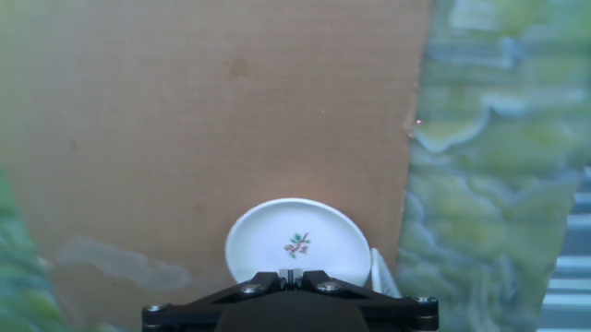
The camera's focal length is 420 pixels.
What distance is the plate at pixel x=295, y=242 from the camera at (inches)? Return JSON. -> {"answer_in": 11.9}
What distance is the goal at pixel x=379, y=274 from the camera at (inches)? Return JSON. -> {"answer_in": 11.5}
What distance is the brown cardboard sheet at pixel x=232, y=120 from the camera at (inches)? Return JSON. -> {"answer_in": 10.4}
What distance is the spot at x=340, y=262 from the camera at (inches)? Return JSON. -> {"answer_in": 11.9}
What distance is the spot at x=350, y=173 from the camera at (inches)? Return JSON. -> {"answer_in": 10.9}
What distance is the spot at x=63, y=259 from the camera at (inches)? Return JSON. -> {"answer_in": 13.7}
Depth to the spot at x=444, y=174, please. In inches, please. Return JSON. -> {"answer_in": 10.8}
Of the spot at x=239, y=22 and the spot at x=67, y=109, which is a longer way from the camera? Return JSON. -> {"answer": "spot at x=67, y=109"}
